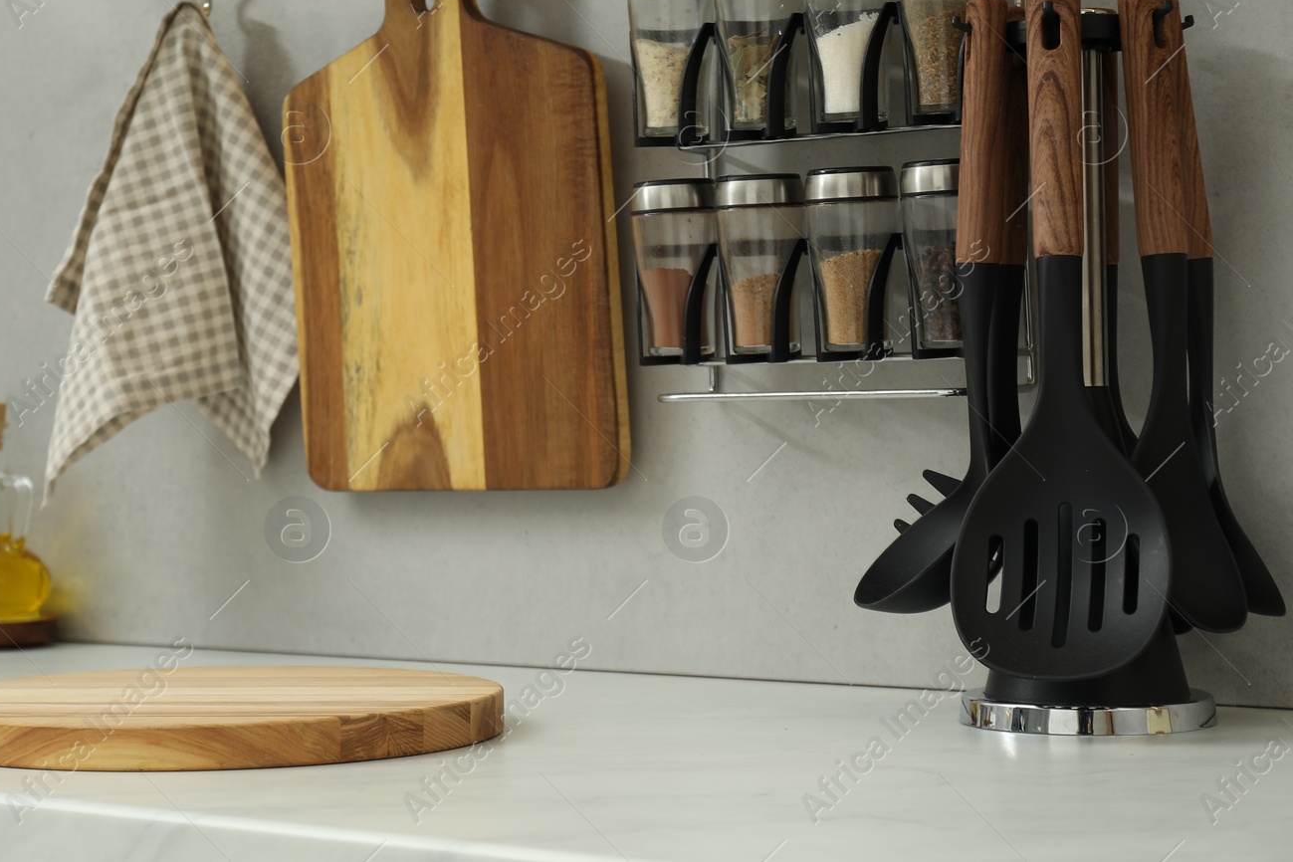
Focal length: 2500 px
Depth of the checkered kitchen towel at (178, 261) from the viewer?
Options: 1.67 meters | 0.93 meters
1.67 meters

Determine whether the black slotted spatula at (1061, 448) is positioned at a distance of less than 2.6 meters from the camera.
Options: No | Yes
Yes

How far away from the viewer does the wooden tray at (207, 718) sit?
Options: 1.27 meters | 2.69 meters
1.27 meters

I'd like the distance from the camera to the utensil holder stand.
Options: 0.71 meters | 2.27 meters | 1.27 meters | 0.40 meters
1.27 meters

Depth reading at pixel (690, 519)?
Options: 0.86 meters | 1.53 meters
1.53 meters

Give me the depth of pixel (800, 1).
Options: 3.03 meters | 1.43 meters
1.43 meters

distance camera pixel (947, 291)
Options: 1.36 meters | 2.81 meters
1.36 meters

